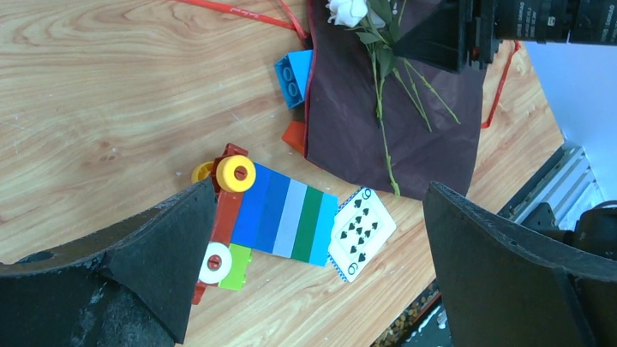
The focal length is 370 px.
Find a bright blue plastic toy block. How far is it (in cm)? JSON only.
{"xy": [294, 64], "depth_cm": 35.0}
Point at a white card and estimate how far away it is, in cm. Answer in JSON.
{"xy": [365, 226], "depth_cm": 39.6}
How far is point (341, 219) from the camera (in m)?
0.380
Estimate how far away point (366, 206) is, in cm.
40.2
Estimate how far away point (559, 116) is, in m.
0.737
